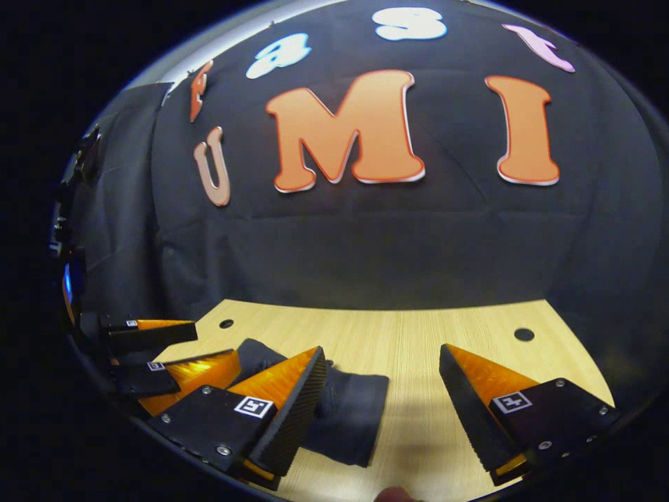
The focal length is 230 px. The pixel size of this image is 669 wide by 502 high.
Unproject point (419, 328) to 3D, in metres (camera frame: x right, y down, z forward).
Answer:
(0.198, 0.210, 0.473)

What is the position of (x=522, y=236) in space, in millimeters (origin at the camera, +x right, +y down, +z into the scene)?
(419, -42, 371)

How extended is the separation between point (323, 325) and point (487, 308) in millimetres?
448

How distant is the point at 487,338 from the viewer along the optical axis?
0.373 metres

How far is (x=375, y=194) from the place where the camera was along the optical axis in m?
0.450

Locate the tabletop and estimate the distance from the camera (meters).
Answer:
(417, 335), 0.453 meters

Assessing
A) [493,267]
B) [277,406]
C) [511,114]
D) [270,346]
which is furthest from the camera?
[270,346]

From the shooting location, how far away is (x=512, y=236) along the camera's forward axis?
14.95 inches

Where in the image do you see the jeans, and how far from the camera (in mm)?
(350, 411), 269 mm

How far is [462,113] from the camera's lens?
0.306 metres

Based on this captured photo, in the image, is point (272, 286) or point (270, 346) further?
point (272, 286)

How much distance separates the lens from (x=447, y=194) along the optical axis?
395mm

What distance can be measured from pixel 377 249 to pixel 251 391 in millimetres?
454

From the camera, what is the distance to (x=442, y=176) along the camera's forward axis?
1.254 ft

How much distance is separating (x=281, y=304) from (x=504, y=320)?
0.685 meters

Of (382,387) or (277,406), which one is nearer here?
(277,406)

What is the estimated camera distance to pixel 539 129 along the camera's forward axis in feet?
0.794

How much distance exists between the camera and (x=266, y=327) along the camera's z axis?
23.25 inches

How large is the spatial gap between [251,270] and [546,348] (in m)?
0.888
